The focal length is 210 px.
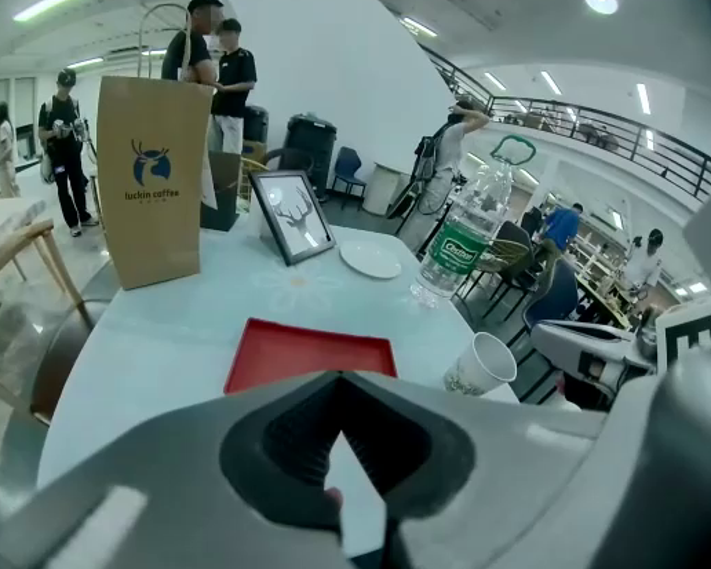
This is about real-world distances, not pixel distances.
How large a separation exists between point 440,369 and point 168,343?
0.370m

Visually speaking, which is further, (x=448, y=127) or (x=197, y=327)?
(x=448, y=127)

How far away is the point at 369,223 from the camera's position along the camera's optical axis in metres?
2.652

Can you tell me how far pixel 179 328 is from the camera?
209mm

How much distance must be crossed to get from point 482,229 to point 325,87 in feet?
9.732

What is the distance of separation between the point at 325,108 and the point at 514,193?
13.128 ft

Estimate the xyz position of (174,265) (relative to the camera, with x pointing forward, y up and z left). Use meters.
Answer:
(0.240, 0.024, 0.265)

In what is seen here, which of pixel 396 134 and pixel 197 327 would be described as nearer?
pixel 197 327

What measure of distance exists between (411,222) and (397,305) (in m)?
1.702

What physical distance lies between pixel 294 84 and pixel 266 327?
9.979ft

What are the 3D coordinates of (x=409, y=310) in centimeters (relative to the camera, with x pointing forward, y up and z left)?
(39.0, -5.0, -10.3)

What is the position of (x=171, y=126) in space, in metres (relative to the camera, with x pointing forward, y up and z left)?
(0.135, 0.167, 0.193)

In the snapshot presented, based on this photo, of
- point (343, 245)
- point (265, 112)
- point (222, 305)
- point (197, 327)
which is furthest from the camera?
point (265, 112)

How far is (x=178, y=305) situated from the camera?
0.754 ft

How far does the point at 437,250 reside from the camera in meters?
0.366

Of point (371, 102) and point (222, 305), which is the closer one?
point (222, 305)

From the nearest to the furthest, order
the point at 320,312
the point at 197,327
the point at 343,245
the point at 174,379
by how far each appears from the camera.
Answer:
the point at 174,379 → the point at 197,327 → the point at 320,312 → the point at 343,245

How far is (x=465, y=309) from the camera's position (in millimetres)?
1811

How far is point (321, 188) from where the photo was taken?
231.7 centimetres

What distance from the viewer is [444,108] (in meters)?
2.529

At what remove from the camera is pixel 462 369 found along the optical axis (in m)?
0.249

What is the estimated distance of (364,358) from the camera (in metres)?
0.274

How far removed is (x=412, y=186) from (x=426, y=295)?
64.24 inches
